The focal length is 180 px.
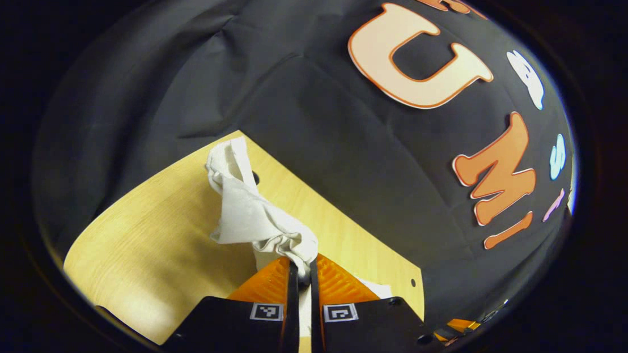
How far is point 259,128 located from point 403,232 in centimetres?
69.9

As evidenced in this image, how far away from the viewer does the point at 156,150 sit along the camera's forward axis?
1.353 ft

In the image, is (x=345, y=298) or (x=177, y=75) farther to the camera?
(x=177, y=75)

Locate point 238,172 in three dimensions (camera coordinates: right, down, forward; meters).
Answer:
(-0.075, -0.005, 0.170)

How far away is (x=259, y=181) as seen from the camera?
499 millimetres

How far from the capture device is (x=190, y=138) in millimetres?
436

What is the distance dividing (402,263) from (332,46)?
102.2 cm

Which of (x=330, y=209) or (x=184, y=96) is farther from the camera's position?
(x=330, y=209)

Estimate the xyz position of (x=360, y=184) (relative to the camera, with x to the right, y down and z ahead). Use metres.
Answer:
(0.150, 0.031, 0.574)

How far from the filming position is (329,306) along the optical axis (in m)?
0.065

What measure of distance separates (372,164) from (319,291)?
0.476 meters

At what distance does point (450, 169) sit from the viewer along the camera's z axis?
1.389ft

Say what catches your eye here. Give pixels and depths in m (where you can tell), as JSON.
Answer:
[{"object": "wooden worktop", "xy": [151, 242]}, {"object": "white trousers", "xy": [248, 211], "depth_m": 0.144}]

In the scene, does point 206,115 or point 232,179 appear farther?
point 206,115

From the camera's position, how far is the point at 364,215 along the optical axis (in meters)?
0.654

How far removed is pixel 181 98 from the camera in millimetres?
355

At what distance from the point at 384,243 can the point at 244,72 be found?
892 mm

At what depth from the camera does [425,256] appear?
70.0 cm
